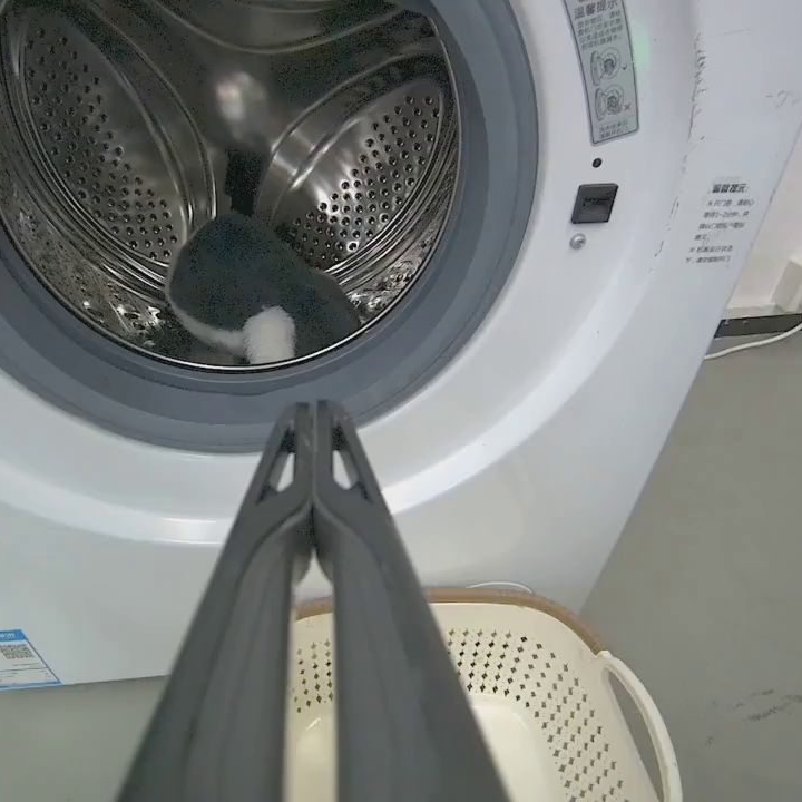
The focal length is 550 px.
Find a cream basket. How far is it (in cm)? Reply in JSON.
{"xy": [499, 657], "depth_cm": 50.3}
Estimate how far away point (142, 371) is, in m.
0.420
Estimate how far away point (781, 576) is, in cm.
63.4
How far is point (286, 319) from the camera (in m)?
0.544
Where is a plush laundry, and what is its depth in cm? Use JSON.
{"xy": [248, 294], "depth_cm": 55.2}
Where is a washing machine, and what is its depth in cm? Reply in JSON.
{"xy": [566, 391], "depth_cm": 36.0}
